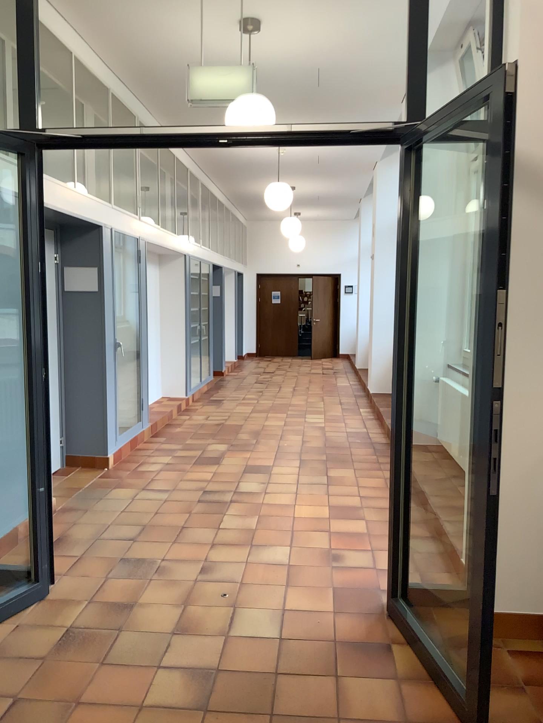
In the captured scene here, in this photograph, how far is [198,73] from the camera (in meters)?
3.10

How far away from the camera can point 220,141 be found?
2963mm

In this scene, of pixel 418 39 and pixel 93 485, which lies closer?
pixel 418 39

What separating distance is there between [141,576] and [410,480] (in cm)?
207

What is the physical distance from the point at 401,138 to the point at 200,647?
7.85ft

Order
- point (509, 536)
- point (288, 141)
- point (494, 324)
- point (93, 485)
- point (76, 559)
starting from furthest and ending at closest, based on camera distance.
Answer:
point (93, 485)
point (76, 559)
point (288, 141)
point (509, 536)
point (494, 324)

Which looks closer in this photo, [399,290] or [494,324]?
[494,324]

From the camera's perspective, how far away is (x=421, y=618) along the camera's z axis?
279 cm

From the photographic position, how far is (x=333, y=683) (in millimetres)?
2412

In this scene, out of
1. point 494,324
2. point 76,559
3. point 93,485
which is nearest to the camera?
point 494,324

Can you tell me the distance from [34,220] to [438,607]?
108 inches

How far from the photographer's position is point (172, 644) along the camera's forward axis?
268cm

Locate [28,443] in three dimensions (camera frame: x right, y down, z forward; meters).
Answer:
(-1.47, 0.55, 3.66)

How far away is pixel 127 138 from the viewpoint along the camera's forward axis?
9.61ft

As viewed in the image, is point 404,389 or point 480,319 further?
point 404,389

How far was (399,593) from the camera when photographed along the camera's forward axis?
2.93 m

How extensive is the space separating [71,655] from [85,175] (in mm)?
3727

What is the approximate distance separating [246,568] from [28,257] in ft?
6.77

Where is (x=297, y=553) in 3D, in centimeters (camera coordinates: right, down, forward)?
(16, 120, 362)

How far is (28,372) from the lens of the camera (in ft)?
11.2

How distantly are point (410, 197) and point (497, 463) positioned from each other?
1.33 meters

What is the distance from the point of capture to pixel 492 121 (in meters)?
2.00

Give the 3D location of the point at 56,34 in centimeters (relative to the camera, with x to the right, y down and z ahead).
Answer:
(-151, -227, 427)
